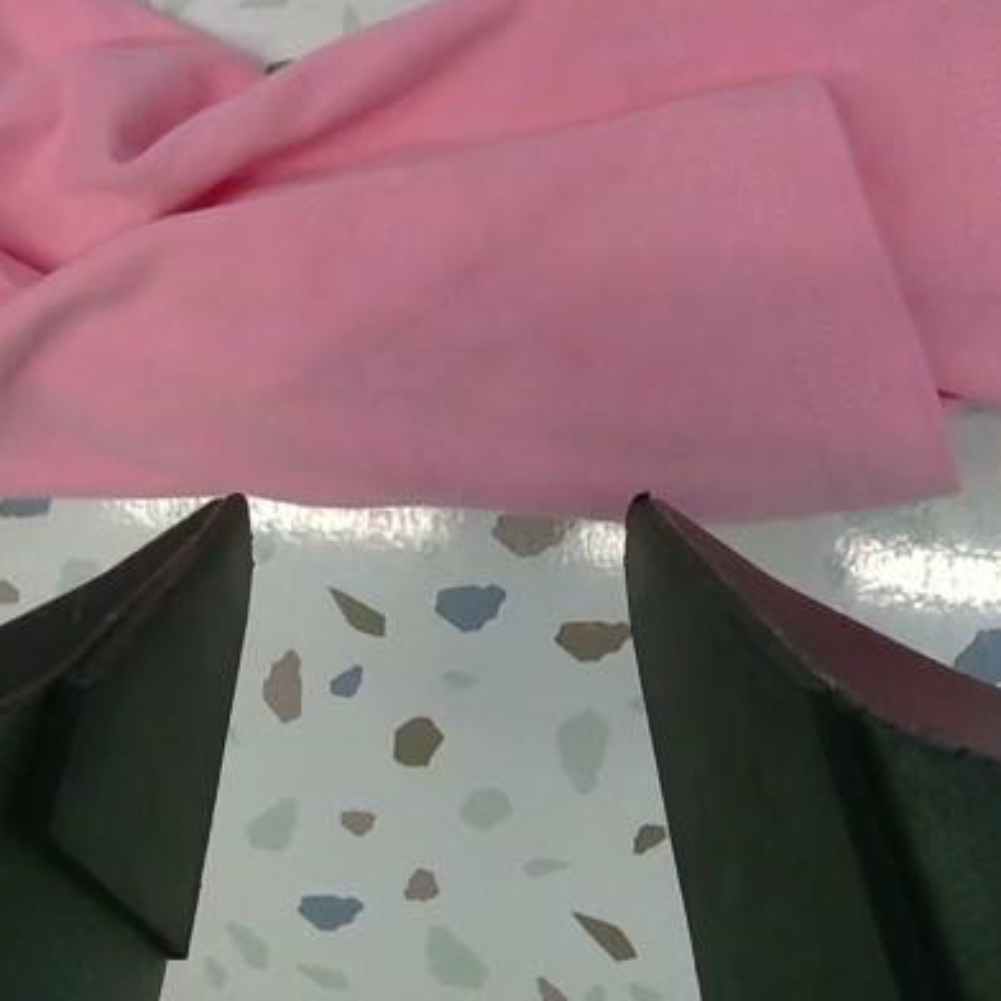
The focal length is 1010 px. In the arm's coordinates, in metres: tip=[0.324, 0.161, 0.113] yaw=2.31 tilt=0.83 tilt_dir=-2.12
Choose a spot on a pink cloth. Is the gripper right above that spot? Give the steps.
Pink cloth: pixel (580, 236)
Going straight down, the gripper lands at: (532, 461)
Gap right in the picture ≈ 0.011 m
Gap up in the picture ≈ 0.047 m
Picture right, in the arm's axes = (cos(yaw), sin(yaw)) = (cos(2.31), sin(2.31)) = (-0.674, 0.739)
Picture up, in the arm's axes = (-sin(yaw), cos(yaw)) = (-0.739, -0.674)
Move = gap right × picture right + gap up × picture up = 0.011 × (-0.674, 0.739) + 0.047 × (-0.739, -0.674) = (-0.042, -0.024) m
Goal = tip + move = (0.324, 0.161) + (-0.042, -0.024) = (0.282, 0.137) m
Distance to move = √((-0.042)² + (-0.024)²) = 0.048 m
Lined up (within 0.02 m)? 0.048 ≥ 0.02, so no
